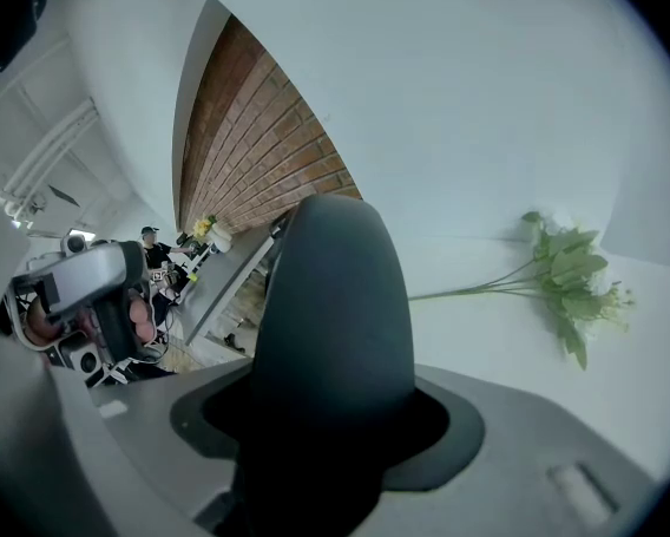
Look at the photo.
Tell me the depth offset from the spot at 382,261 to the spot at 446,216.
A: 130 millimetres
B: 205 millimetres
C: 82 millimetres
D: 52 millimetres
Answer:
B
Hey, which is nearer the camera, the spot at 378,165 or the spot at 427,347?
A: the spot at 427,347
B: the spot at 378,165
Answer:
A
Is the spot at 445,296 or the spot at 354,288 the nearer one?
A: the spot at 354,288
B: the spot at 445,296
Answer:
A
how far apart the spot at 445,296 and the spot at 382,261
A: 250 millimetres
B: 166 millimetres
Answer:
A
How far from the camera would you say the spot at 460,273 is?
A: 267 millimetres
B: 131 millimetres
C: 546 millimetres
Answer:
A
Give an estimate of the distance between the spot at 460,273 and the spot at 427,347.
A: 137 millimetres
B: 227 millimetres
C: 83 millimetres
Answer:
A
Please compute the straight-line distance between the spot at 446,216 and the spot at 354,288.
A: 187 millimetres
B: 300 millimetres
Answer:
B
